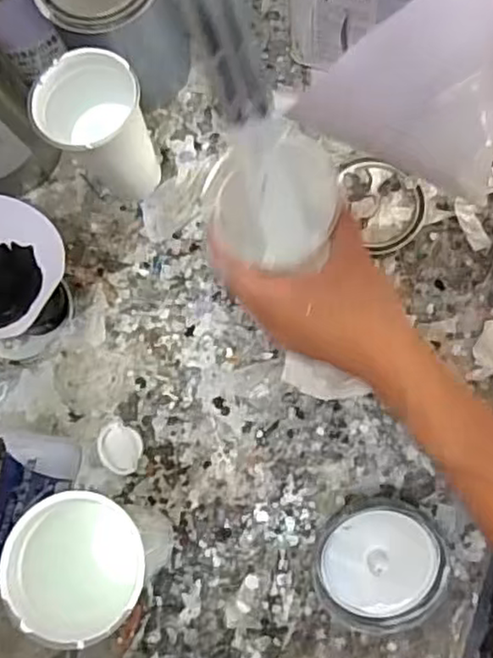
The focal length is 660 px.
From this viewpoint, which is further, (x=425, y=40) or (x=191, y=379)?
(x=191, y=379)

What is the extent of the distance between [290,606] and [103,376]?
24.9 cm

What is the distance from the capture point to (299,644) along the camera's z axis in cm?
53.5

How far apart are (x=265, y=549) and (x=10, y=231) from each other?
0.330 meters

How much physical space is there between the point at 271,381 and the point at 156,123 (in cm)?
28.2

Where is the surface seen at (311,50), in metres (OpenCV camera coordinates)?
(0.062, -0.266, 0.621)

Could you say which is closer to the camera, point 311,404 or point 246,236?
point 246,236

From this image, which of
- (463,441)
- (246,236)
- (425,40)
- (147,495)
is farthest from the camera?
(147,495)

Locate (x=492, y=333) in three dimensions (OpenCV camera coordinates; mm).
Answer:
(206, 4, 543)

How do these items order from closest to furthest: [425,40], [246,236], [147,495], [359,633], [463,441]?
1. [425,40]
2. [463,441]
3. [246,236]
4. [359,633]
5. [147,495]

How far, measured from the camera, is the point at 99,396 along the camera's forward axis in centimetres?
59.5

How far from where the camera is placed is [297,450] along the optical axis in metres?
0.565

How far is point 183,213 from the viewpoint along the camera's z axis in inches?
24.41

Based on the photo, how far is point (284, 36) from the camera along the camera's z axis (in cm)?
65.6

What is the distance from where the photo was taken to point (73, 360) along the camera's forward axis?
60.1cm

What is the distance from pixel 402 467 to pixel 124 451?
0.768 feet

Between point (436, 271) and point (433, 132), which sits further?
point (436, 271)

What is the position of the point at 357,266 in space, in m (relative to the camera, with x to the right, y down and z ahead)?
(0.068, -0.038, 0.402)

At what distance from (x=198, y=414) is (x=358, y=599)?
0.198 m

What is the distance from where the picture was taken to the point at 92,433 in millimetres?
589

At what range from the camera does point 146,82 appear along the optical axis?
0.639 metres

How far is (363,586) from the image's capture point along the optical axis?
1.733ft

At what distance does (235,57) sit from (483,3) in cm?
14.2
